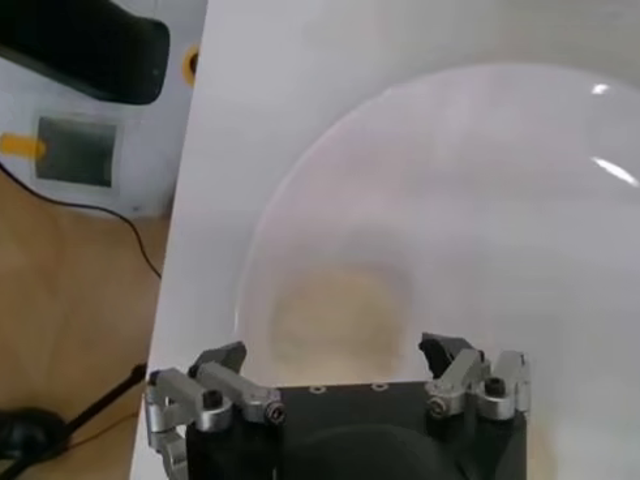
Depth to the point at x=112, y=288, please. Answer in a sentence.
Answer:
I'd estimate 1.096 metres.
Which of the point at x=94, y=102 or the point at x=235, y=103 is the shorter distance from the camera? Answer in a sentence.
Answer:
That's the point at x=235, y=103.
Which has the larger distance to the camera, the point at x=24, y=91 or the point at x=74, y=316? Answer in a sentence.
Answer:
The point at x=74, y=316 is further.
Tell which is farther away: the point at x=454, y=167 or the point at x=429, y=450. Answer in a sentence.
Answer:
That's the point at x=454, y=167.
